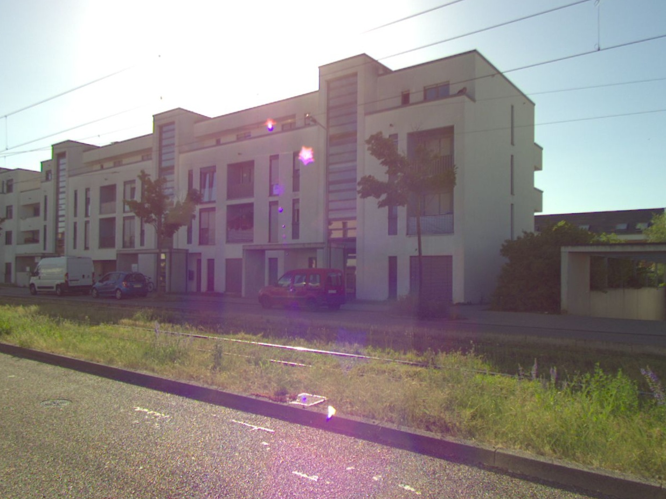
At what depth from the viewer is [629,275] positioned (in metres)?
28.5

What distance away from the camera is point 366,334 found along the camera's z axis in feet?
43.7

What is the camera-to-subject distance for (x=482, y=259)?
28103 millimetres

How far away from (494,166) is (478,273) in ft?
20.2

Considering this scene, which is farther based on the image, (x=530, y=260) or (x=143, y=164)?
(x=143, y=164)

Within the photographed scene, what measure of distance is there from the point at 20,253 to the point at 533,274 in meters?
52.5

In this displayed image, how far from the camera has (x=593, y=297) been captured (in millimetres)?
23671

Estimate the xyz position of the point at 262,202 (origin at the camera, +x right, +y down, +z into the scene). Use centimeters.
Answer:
(-444, -288, 3355)

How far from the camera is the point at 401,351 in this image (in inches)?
406

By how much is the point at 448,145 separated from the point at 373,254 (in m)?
6.65

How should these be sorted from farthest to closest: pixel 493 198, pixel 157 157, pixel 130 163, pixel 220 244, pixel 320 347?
pixel 130 163, pixel 157 157, pixel 220 244, pixel 493 198, pixel 320 347

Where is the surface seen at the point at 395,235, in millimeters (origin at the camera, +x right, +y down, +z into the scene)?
(3193, -689, 28245)

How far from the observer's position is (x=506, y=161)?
104ft

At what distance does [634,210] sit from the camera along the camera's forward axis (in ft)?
228

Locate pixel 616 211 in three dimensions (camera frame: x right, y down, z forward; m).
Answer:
(34.96, -4.57, 70.60)

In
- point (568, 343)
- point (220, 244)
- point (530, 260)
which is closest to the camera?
point (568, 343)

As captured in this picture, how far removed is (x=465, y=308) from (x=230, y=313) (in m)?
10.6

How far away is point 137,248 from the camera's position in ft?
134

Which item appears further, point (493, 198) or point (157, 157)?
point (157, 157)

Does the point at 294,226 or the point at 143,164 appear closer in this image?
the point at 294,226

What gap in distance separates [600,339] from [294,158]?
72.5 ft

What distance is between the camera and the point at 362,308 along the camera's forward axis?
76.7 ft

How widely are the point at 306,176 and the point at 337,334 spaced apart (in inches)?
770
